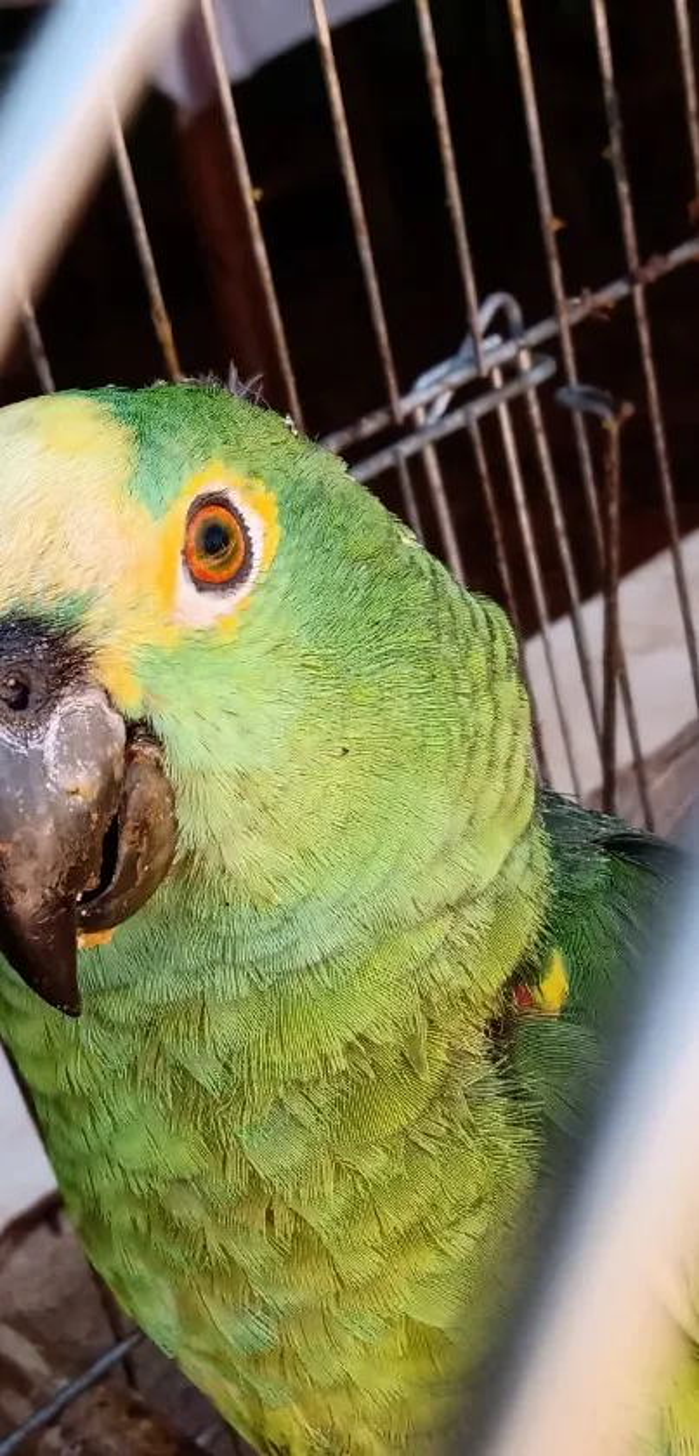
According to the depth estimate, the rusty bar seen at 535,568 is 428 mm from the camera.
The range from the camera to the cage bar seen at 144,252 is 318 mm.
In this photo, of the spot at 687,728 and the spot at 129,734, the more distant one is the spot at 687,728.
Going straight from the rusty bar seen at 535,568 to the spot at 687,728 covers 117 mm.
